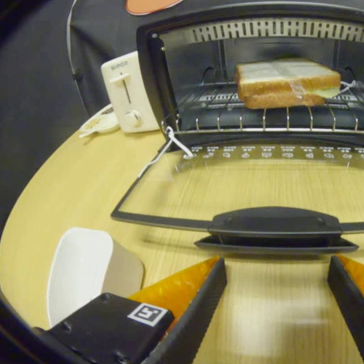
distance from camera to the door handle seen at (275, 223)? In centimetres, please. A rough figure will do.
Roughly 12 cm
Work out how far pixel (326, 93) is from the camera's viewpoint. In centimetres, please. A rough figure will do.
Roughly 15 cm
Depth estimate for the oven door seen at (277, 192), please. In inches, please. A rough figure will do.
Roughly 7 in
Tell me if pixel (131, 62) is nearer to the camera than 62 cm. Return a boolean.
True
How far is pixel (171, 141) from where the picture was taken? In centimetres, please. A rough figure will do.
Roughly 24 cm
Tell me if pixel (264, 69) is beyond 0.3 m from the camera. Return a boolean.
False
